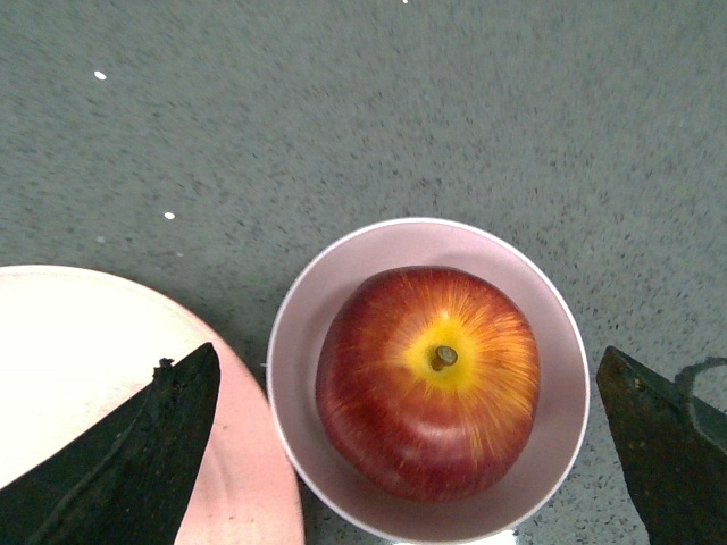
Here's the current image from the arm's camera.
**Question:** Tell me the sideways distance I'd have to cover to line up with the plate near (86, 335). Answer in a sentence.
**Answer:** With respect to the gripper tips, the lateral displacement of the plate near (86, 335) is 13.0 cm left.

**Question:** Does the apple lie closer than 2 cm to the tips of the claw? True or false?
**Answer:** False.

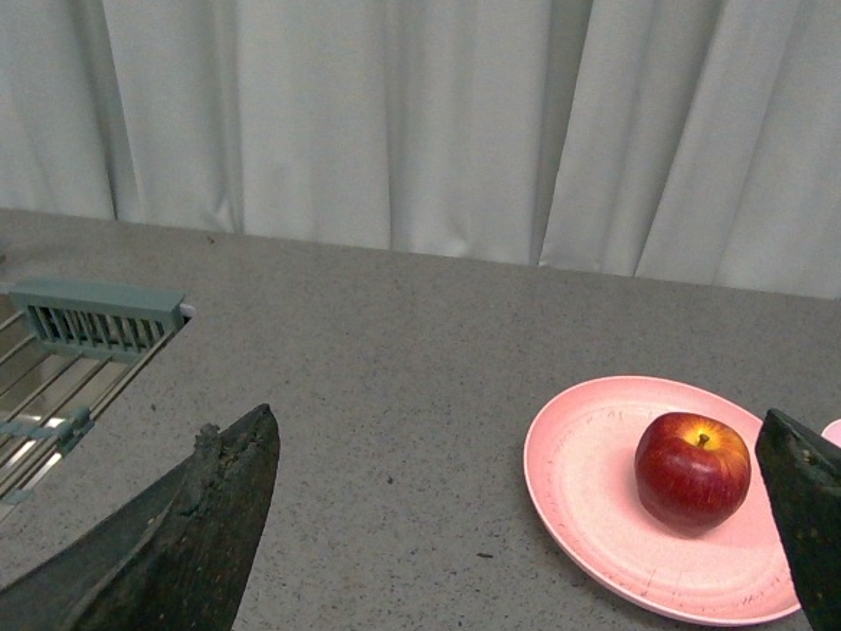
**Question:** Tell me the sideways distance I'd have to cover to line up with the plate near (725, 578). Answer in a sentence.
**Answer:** With respect to the gripper tips, the lateral displacement of the plate near (725, 578) is 17.2 cm right.

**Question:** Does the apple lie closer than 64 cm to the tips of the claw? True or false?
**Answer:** True.

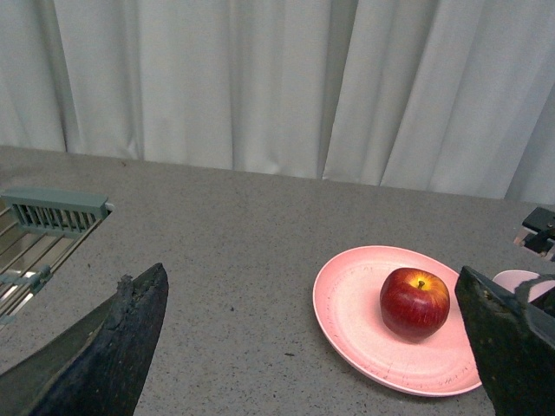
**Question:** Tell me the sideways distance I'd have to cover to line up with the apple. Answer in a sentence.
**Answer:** With respect to the gripper tips, the lateral displacement of the apple is 14.3 cm right.

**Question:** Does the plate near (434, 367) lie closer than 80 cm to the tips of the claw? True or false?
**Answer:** True.

